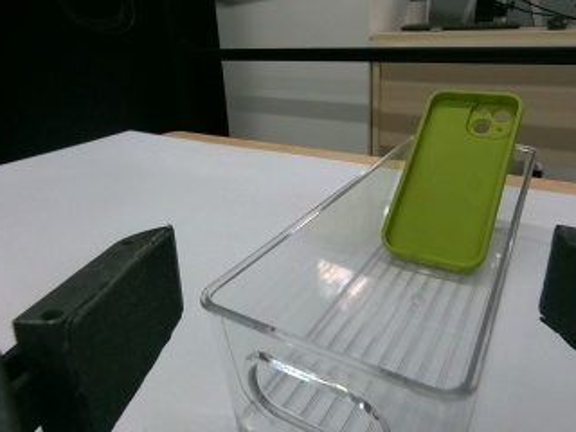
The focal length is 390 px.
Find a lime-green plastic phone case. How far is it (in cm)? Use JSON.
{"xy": [443, 213], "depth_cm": 29.1}
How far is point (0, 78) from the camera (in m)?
1.16
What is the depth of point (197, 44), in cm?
153.3
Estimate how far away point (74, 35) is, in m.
1.32
